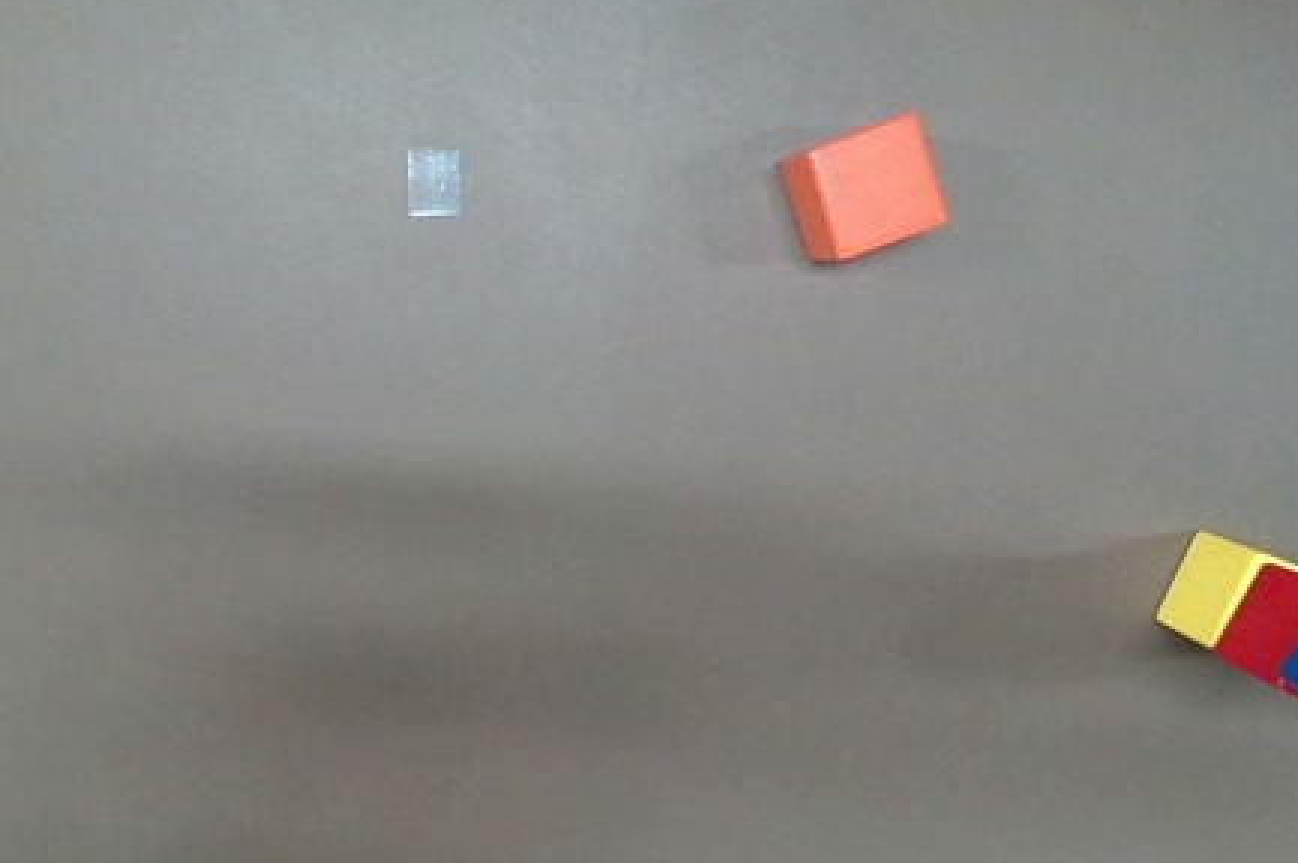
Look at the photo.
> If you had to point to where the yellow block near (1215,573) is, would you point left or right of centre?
Right
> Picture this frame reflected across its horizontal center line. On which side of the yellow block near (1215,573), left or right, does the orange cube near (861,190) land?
Left
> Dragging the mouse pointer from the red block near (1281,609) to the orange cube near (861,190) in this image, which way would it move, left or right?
Left
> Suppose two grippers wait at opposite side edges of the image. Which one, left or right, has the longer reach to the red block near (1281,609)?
Left
